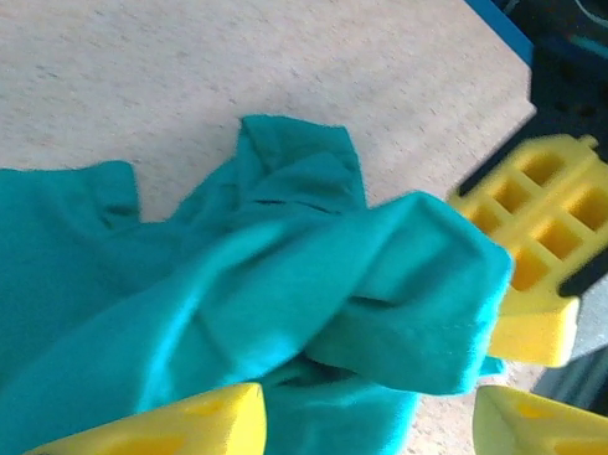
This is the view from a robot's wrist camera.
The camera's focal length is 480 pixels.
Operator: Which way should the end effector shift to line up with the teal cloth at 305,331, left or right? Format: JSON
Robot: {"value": "left"}
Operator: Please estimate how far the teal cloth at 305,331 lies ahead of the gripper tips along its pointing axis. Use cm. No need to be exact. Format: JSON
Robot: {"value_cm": 2}
